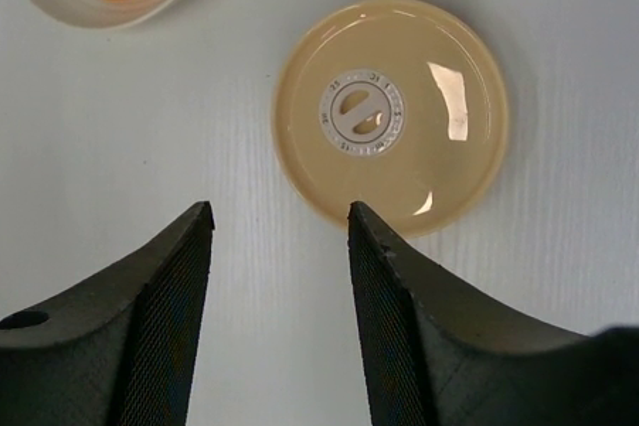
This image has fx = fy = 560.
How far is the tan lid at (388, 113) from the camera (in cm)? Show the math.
True size ≈ 11.4 cm
Opposite edges: (277, 95), (506, 134)
Size in pixels = √((506 − 277)² + (134 − 95)²) = 232 px
Distance = focal length × true size / size in pixels = 560 × 11.4 / 232 = 27.5 cm
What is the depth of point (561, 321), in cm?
24.6
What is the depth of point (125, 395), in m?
0.068
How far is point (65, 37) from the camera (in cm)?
37.3
